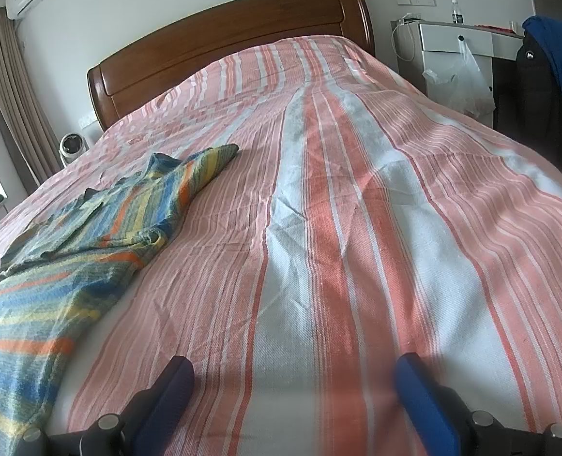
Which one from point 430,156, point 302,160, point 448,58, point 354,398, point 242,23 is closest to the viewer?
point 354,398

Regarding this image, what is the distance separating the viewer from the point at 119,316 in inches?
5.53

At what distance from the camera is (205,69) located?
132.5 centimetres

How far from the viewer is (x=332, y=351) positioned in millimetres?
99

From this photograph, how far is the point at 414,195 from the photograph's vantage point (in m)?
0.160

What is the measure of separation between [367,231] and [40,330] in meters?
0.199

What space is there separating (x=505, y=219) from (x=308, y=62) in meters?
1.224

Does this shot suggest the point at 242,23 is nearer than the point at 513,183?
No

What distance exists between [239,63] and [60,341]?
4.553 feet

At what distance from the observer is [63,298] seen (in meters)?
0.153

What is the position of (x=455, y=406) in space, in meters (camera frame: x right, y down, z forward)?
(0.047, 0.046, 0.059)

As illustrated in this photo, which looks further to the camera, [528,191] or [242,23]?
[242,23]

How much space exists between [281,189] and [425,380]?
0.161 m

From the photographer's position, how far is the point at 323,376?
0.092m

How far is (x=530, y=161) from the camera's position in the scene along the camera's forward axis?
0.167m

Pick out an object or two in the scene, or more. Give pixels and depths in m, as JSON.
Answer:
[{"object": "white desk", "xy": [452, 44], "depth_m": 1.007}]

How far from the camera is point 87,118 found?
177.4 cm

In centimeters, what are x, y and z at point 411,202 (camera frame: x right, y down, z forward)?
(7.1, -1.6, 15.4)
